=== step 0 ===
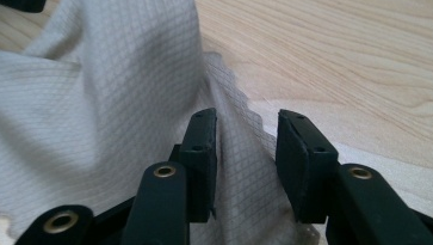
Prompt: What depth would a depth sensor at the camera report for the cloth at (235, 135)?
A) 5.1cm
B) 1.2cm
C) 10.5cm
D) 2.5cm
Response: C

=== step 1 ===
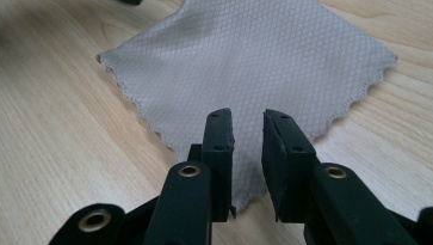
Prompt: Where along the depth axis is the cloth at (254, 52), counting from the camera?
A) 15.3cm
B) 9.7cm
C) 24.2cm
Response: A

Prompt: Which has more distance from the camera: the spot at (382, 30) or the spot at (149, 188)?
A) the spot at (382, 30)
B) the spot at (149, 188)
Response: A

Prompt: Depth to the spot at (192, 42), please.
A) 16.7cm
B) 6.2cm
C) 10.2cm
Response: A

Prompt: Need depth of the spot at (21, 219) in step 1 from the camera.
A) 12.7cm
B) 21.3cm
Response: A

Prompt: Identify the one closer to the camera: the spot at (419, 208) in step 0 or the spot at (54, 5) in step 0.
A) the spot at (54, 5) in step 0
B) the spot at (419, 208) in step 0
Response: B

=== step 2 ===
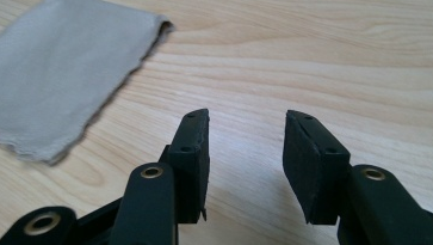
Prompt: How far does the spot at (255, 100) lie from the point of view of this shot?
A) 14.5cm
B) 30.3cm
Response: A

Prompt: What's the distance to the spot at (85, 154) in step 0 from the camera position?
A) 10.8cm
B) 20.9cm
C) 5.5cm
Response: A

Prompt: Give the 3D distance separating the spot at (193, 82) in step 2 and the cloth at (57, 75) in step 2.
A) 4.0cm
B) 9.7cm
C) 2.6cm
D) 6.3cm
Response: B

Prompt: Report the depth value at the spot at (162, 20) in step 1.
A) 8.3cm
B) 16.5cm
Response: B

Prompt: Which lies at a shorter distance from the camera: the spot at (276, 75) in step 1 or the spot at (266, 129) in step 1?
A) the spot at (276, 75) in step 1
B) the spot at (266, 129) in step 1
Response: B

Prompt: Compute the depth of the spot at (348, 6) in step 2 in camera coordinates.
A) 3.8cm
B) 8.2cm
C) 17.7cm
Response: C

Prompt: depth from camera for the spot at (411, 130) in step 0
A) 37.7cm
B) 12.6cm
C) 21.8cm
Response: B

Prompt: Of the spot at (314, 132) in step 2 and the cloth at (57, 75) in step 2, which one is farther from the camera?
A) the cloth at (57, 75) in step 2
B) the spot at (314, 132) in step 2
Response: A

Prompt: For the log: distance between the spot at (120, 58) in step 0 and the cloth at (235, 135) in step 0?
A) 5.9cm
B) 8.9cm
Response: A

